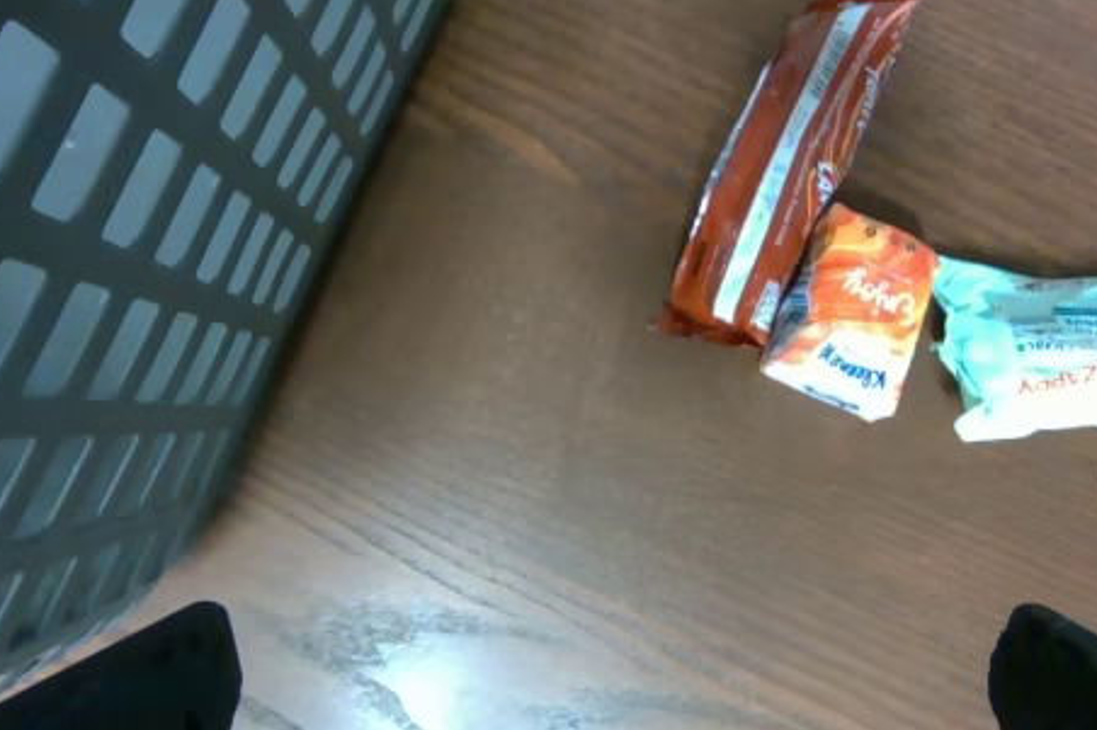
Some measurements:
<question>Is the orange packet located at <855, 306> too wide for the fingers, given they open to 1 inch? Yes or no?</question>
<answer>yes</answer>
<question>With respect to the picture, does the orange packet located at <855, 306> head down or up to reach the orange-brown packet located at <785, 161>?</question>
<answer>up</answer>
<question>Camera stays still; the orange-brown packet located at <785, 161> moves. Right or left to be horizontally centred?</question>
<answer>left</answer>
